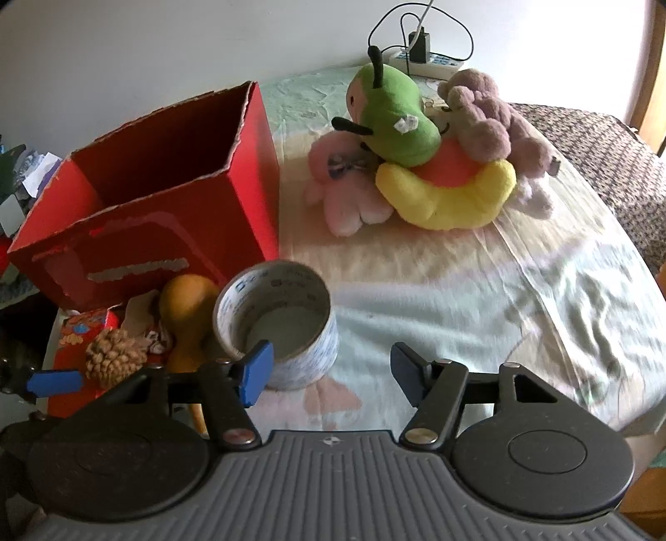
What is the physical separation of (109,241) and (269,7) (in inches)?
21.61

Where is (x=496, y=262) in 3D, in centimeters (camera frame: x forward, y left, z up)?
(26.8, -16.1, 0.5)

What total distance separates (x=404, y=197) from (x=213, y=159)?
0.738 ft

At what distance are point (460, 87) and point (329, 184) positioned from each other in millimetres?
166

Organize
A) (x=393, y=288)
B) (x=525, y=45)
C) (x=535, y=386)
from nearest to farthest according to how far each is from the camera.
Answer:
(x=535, y=386), (x=393, y=288), (x=525, y=45)

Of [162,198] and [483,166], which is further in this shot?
[483,166]

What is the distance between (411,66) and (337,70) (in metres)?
0.164

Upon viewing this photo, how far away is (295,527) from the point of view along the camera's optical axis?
0.033 m

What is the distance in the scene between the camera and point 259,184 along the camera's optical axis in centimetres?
25.9

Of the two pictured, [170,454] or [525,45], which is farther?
[525,45]

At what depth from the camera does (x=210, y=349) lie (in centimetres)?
22.1

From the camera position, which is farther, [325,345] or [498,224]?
[498,224]

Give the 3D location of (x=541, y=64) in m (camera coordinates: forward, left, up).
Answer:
(0.572, -0.597, 0.574)

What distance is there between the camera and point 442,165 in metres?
0.243

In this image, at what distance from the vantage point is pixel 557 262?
0.860ft

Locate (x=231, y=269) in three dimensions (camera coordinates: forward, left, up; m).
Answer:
(0.245, 0.080, -0.001)

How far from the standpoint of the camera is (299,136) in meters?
0.468

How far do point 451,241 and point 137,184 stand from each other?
0.373m

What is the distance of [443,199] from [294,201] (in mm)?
171

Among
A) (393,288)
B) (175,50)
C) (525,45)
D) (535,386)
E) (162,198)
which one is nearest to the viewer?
(535,386)

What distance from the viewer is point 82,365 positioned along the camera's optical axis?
19.7 cm

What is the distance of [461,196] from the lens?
0.249m

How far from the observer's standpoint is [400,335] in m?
0.241
